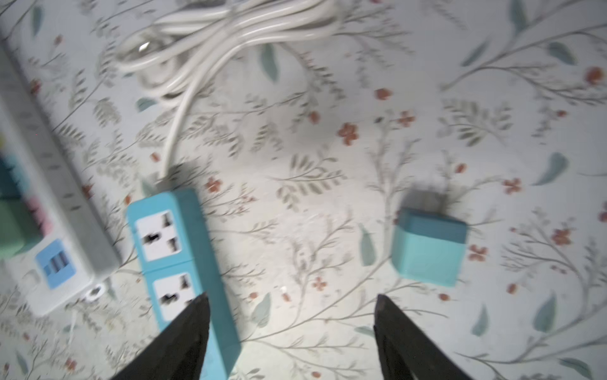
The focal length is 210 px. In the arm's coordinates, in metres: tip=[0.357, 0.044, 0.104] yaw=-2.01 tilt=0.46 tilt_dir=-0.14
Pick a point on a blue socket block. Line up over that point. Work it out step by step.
Blue socket block: pixel (167, 226)
Going straight down, the gripper lands at: (306, 243)
Gap right in the image ≈ -0.110 m
Gap up in the image ≈ 0.018 m
Image right, in the arm's axes = (cos(yaw), sin(yaw)) = (cos(-2.01), sin(-2.01)) = (-0.425, -0.905)
Image up, in the arm's axes = (-sin(yaw), cos(yaw)) = (0.905, -0.425)
Move = gap right * image right + gap up * image up = -0.110 * (-0.425, -0.905) + 0.018 * (0.905, -0.425) = (0.063, 0.092) m
Target = tip + move = (0.357, 0.044) + (0.063, 0.092) = (0.420, 0.136) m
Distance to move = sqrt(0.063^2 + 0.092^2) = 0.112 m
Lined up to begin with (within 0.02 m)? 0.112 >= 0.02, so no
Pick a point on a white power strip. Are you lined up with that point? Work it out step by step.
White power strip: pixel (74, 259)
Going straight down, the gripper lands at: (306, 243)
Gap right in the image ≈ -0.203 m
Gap up in the image ≈ -0.012 m
Image right, in the arm's axes = (cos(yaw), sin(yaw)) = (cos(-2.01), sin(-2.01)) = (-0.425, -0.905)
Image up, in the arm's axes = (-sin(yaw), cos(yaw)) = (0.905, -0.425)
Move = gap right * image right + gap up * image up = -0.203 * (-0.425, -0.905) + (-0.012) * (0.905, -0.425) = (0.075, 0.189) m
Target = tip + move = (0.357, 0.044) + (0.075, 0.189) = (0.432, 0.233) m
Distance to move = sqrt(0.075^2 + 0.189^2) = 0.203 m
Lined up (within 0.02 m)? 0.203 >= 0.02, so no
